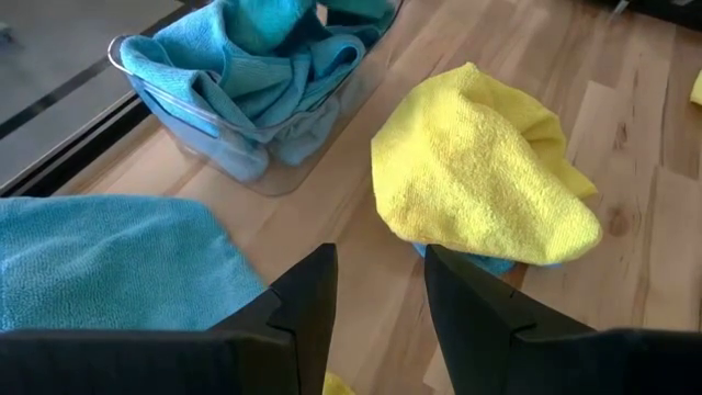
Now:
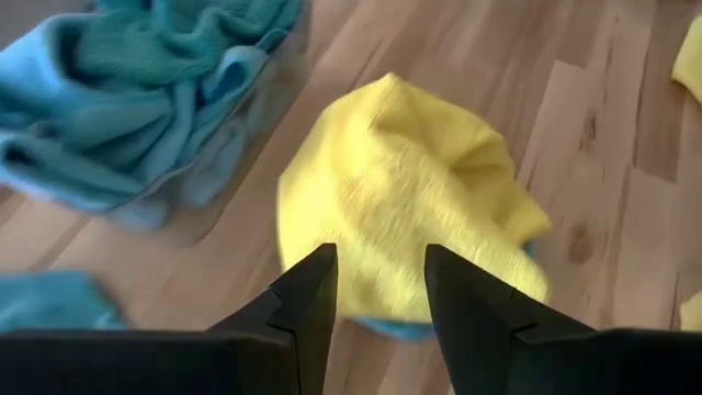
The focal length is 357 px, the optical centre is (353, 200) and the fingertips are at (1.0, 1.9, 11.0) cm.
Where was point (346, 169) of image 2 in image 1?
[436, 125]
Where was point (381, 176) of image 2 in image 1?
[466, 130]
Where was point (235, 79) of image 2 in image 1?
[344, 60]
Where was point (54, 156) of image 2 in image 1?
[218, 91]
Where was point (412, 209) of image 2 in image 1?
[490, 157]
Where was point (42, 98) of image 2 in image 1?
[203, 56]
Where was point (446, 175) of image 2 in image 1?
[517, 134]
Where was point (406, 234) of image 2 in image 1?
[485, 177]
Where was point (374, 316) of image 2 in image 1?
[453, 245]
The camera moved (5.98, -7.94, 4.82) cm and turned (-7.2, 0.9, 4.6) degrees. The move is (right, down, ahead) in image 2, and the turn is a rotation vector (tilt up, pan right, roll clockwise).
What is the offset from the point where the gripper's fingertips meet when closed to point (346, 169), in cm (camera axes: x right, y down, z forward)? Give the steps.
Same point in image 1: (436, 125)
Lens distortion: small
With the camera's turn undone = (436, 125) rotated by (7.2, -0.9, -4.6) degrees = (425, 71)
Parallax in y = 71 - 169 = -98 px
Pixels from centre = 71 - 200 = -129 px
Depth = (focal length * move down - pixels from centre * move ahead) / parallax = (357 * (-7.94) - (-129) * 4.82) / (-98) = (-2834.58 - (-621.78)) / (-98) = -2212.8 / (-98) = 22.6 cm
Right of the camera = (x - centre x) * depth / focal length = (346 - 353) * 22.6 / 357 = -0.4 cm
Down from the camera = (y - centre y) * depth / focal length = (169 - 200) * 22.6 / 357 = -2.0 cm
Offset = (right, down, depth) - fingertips = (-0.4, -2.0, 22.6) - (1.0, 1.9, 11.0) = (-1.4, -3.9, 11.6) cm
Between the fingers? no
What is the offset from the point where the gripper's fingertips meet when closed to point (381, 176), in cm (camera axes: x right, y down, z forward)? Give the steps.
Same point in image 1: (466, 130)
Lens distortion: small
With the camera's turn undone = (466, 130) rotated by (7.2, -0.9, -4.6) degrees = (456, 73)
Parallax in y = 73 - 176 = -103 px
Pixels from centre = 73 - 200 = -127 px
Depth = (focal length * move down - pixels from centre * move ahead) / parallax = (357 * (-7.94) - (-127) * 4.82) / (-103) = (-2834.58 - (-612.14)) / (-103) = -2222.44 / (-103) = 21.6 cm
Right of the camera = (x - centre x) * depth / focal length = (381 - 353) * 21.6 / 357 = 1.7 cm
Down from the camera = (y - centre y) * depth / focal length = (176 - 200) * 21.6 / 357 = -1.5 cm
Offset = (right, down, depth) - fingertips = (1.7, -1.5, 21.6) - (1.0, 1.9, 11.0) = (0.7, -3.4, 10.6) cm
Between the fingers? no
